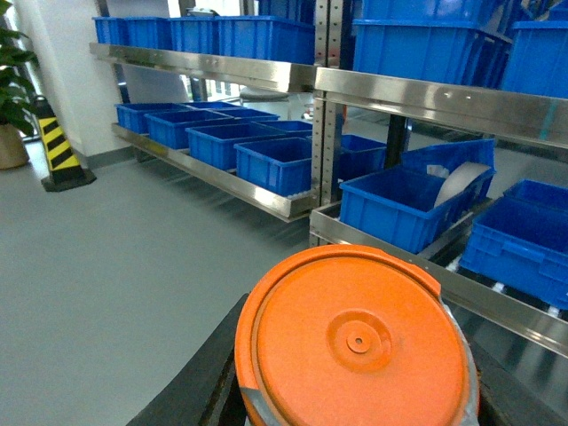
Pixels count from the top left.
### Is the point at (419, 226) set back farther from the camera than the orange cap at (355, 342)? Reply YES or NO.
YES

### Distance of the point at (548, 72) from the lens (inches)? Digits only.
31.9

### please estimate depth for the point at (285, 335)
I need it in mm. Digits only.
68

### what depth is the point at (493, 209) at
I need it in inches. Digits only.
52.1

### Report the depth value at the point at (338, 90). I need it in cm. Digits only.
117.8

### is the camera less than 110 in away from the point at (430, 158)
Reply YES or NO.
YES

